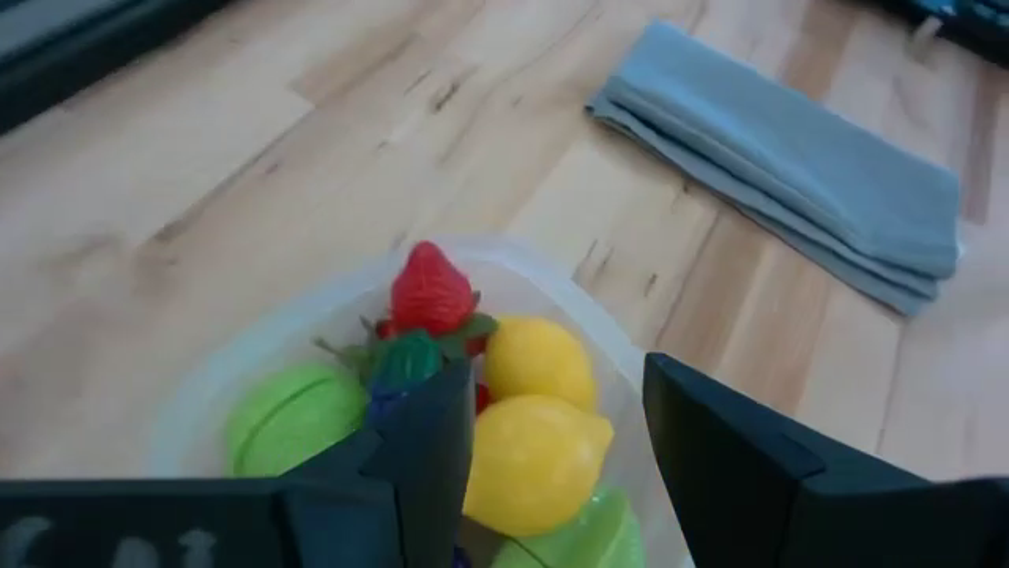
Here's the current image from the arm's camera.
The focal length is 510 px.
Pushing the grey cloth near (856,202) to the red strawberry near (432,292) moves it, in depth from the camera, closer
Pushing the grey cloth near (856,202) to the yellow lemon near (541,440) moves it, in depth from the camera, closer
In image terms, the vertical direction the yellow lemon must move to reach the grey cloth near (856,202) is up.
